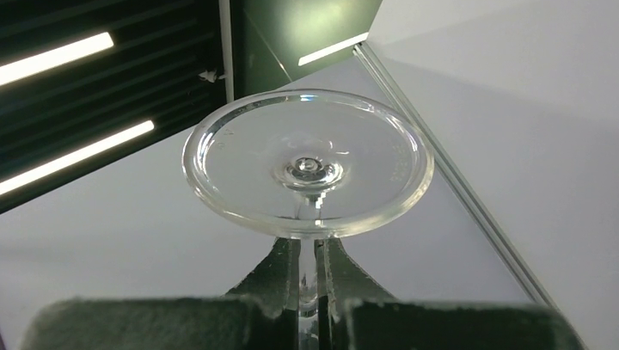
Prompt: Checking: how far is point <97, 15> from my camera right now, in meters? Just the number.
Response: 1.700

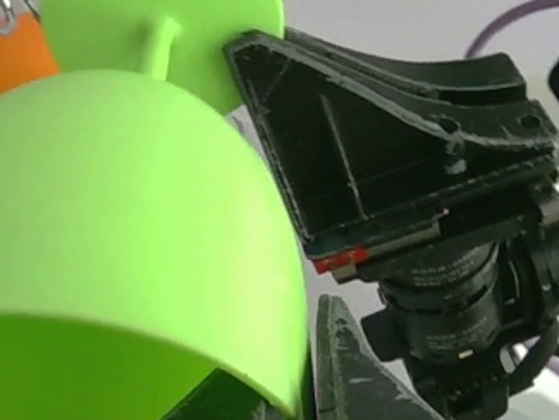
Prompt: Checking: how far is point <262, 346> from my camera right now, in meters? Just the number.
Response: 0.096

